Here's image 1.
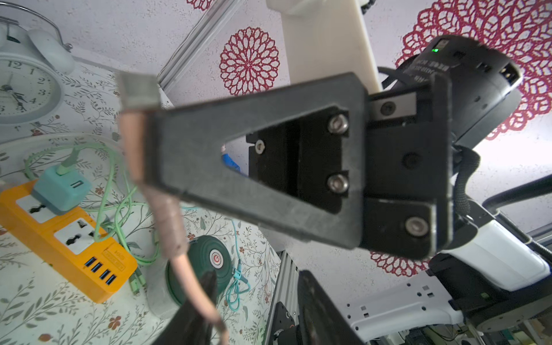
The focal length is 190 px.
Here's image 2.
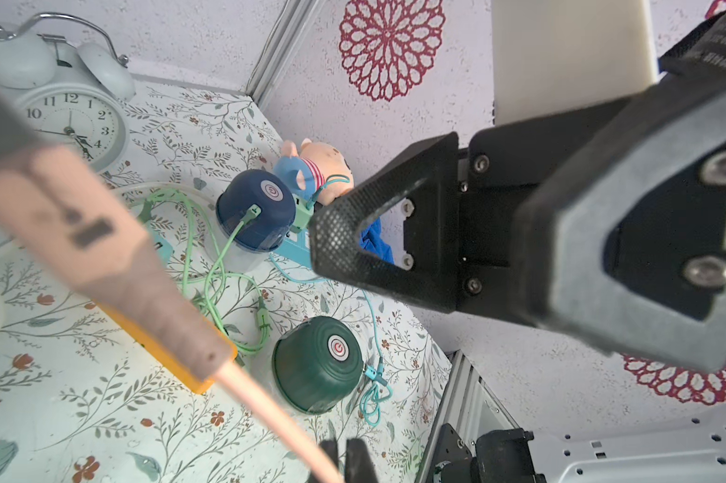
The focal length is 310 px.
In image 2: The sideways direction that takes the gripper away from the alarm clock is right.
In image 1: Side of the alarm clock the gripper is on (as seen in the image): right
